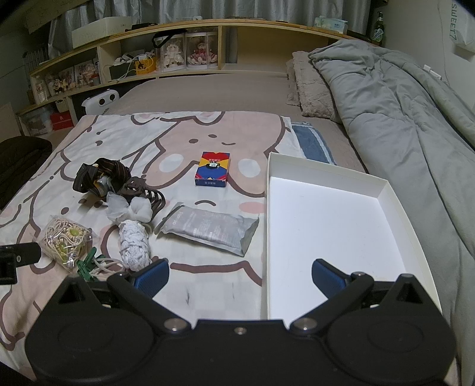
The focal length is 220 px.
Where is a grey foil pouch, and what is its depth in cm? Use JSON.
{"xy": [207, 226], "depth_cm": 32.4}
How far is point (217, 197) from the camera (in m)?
0.40
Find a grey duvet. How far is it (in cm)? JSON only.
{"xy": [400, 118], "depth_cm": 48.1}
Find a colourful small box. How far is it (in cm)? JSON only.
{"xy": [213, 169], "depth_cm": 42.5}
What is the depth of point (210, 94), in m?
0.78
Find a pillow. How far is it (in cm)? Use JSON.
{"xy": [312, 86], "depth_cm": 70.5}
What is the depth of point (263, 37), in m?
1.02
